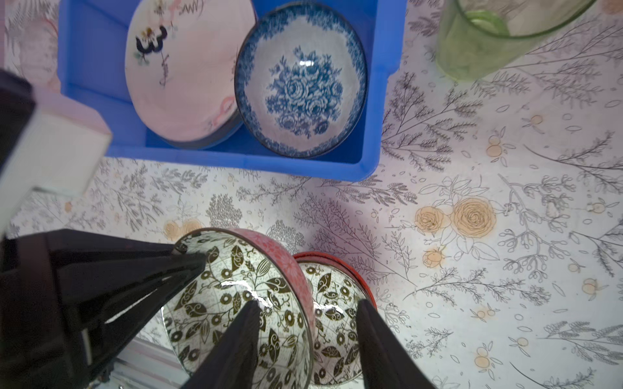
Since the green tumbler located at (488, 44) won't move, the blue bowl located at (300, 84) must go to the right in the image to meet it.
Pushing the green tumbler located at (488, 44) to the blue bowl located at (300, 84) moves it, in depth from the camera, farther
